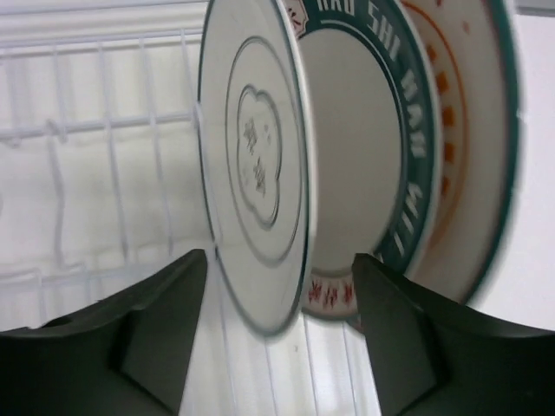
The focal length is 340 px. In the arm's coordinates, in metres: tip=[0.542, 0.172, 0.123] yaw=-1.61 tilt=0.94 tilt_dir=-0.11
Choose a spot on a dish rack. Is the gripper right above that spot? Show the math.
Dish rack: pixel (102, 204)
Going straight down, the gripper lands at: (263, 252)
Gap right in the image ≈ -0.124 m
Gap up in the image ≈ 0.037 m
Image right, in the arm's axes = (cos(yaw), sin(yaw)) = (cos(-1.61), sin(-1.61)) = (-0.039, -0.999)
Image up, in the arm's axes = (-sin(yaw), cos(yaw)) = (0.999, -0.039)
Move = gap right * image right + gap up * image up = -0.124 * (-0.039, -0.999) + 0.037 * (0.999, -0.039) = (0.042, 0.122) m
New position = tip + move = (0.542, 0.172) + (0.042, 0.122) = (0.584, 0.294) m
Distance to move = sqrt(0.042^2 + 0.122^2) = 0.129 m
Lined up (within 0.02 m)? 0.129 >= 0.02, so no
